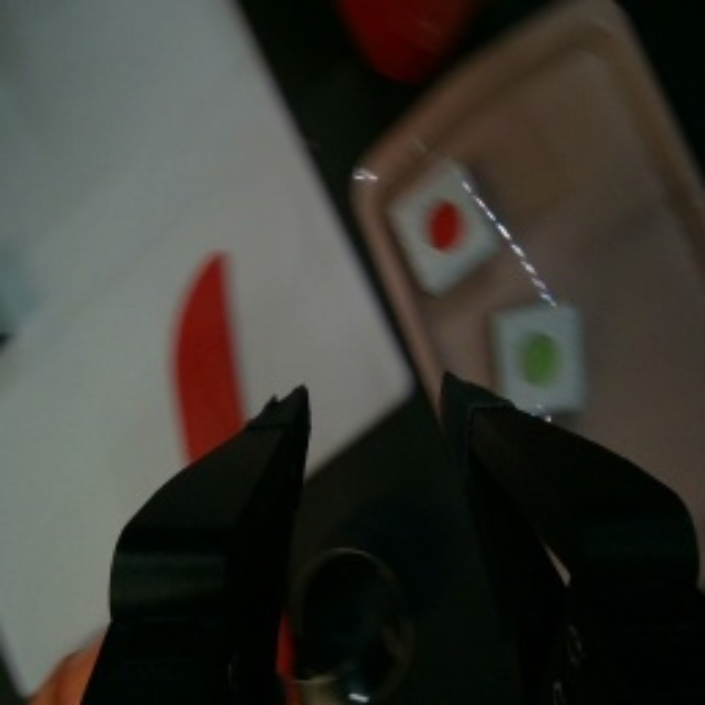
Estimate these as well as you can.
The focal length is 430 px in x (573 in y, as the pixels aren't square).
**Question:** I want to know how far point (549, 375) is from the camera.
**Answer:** 20.8 cm

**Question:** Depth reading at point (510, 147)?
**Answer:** 21.4 cm

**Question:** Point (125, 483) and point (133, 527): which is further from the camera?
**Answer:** Point (125, 483)

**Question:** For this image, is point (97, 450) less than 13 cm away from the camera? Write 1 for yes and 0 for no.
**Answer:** 0

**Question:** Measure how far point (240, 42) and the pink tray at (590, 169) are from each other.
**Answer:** 18.7 cm

